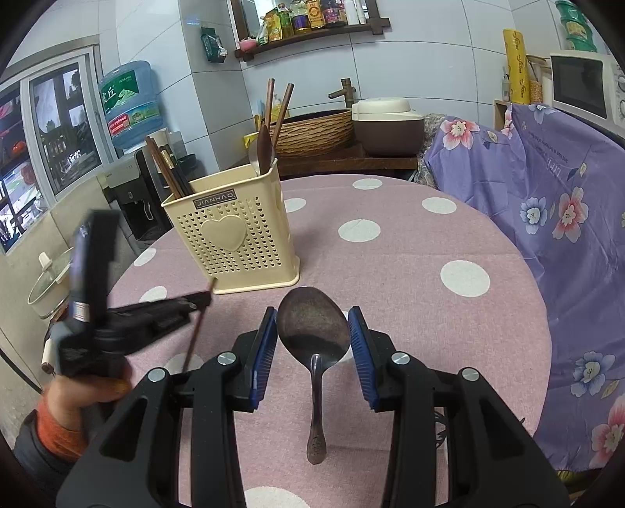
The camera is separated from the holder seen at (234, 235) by 0.269m.
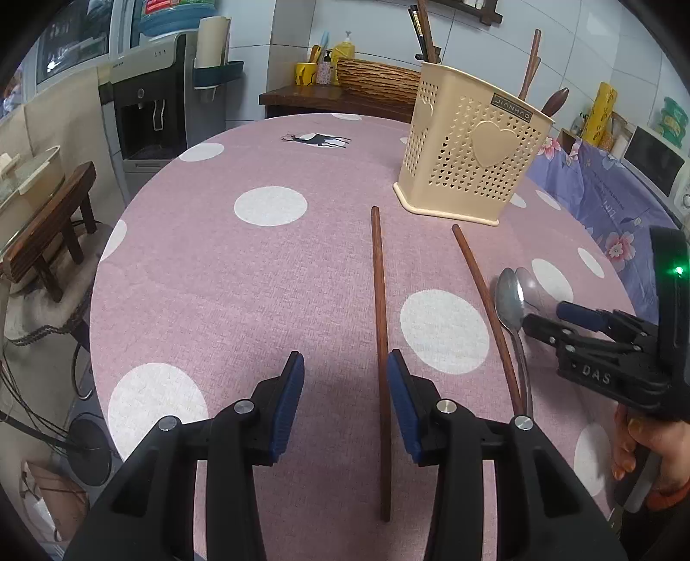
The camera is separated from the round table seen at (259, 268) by 0.183m.
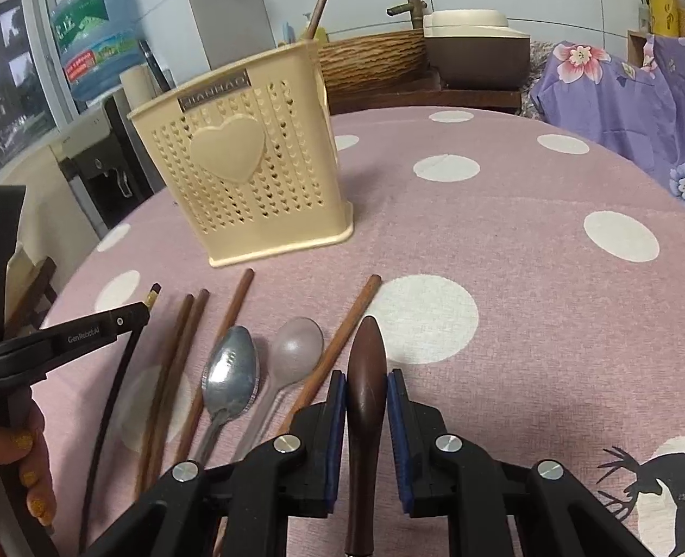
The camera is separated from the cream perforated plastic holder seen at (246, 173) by 0.225m.
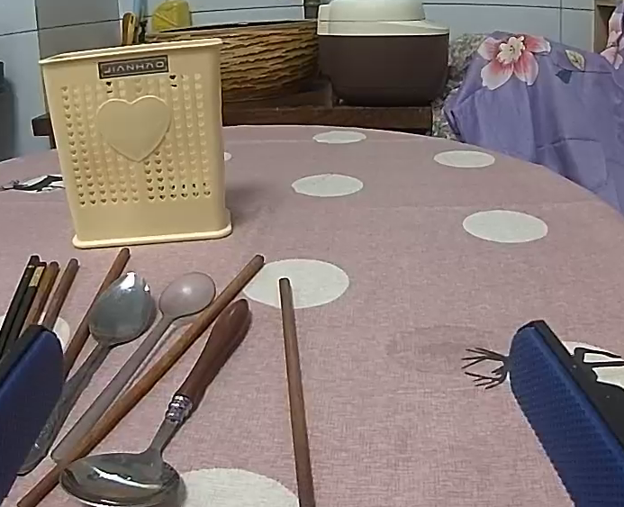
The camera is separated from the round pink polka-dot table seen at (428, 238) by 0.429m.
